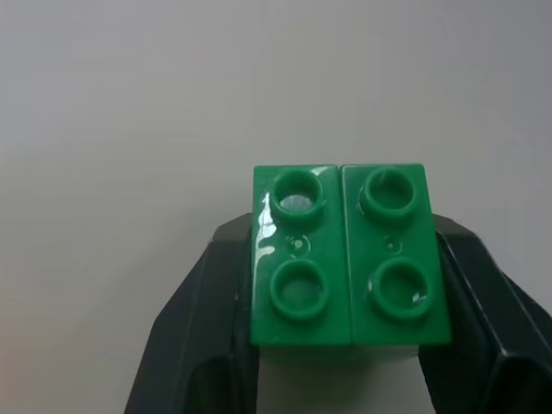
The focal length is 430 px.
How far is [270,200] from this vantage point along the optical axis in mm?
76

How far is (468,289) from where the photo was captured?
6.6 cm

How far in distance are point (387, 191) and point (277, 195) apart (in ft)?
0.07

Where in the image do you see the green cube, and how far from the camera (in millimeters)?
(353,258), 73 millimeters

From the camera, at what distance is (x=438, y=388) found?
7.5 centimetres

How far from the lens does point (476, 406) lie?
63 mm

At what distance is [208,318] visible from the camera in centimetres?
6.3

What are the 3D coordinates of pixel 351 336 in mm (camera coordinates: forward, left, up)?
(68, -12, -20)

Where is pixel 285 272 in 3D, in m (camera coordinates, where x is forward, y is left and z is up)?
(0.070, -0.002, -0.011)

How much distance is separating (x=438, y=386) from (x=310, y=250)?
3.3 cm

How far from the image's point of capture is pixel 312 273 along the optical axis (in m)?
0.07

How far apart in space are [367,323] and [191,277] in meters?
0.03

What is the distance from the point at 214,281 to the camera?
6.9 cm

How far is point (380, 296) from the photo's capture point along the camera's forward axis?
0.07 m

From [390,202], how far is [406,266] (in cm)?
1.3
